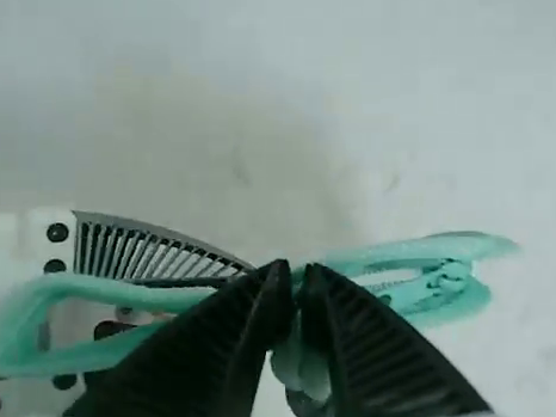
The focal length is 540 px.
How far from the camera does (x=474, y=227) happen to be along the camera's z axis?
0.332 m

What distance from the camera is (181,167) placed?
1.132 ft

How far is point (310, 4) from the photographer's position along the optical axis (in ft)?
1.223

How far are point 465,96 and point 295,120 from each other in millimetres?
117

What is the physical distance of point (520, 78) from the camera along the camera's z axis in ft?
1.164

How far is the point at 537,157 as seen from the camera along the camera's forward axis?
34.2 cm

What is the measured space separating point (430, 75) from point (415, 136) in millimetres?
46

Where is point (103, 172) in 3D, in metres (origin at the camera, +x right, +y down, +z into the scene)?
(-0.109, -0.023, 0.346)

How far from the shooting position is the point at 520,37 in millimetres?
361

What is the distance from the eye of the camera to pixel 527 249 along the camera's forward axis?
0.329m

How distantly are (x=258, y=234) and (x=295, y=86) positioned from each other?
10.4cm

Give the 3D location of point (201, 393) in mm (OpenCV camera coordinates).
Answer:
(-13, 31, 92)

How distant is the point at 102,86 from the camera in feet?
1.182

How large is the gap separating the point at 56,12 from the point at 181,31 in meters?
0.085

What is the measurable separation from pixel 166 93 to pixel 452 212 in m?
0.201

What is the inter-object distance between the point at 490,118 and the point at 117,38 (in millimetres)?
256

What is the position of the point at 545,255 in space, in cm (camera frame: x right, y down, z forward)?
(16.8, 2.9, 32.8)

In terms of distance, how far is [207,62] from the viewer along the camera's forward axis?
0.363 metres
